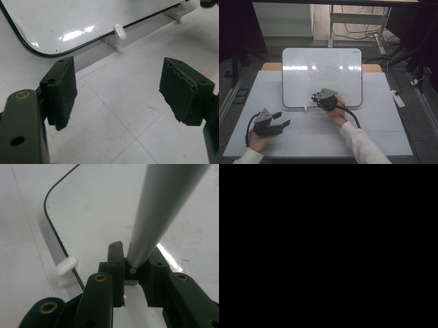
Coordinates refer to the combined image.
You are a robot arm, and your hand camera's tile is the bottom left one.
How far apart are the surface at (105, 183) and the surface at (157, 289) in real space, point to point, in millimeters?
131 mm or so.

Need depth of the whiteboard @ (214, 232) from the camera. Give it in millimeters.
Maybe 105 mm.

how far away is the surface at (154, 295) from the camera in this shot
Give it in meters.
That's 0.073 m.

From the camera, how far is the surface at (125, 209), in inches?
Maybe 5.6 in.

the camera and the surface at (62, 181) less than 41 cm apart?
Yes.

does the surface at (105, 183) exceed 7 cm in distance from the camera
Yes.

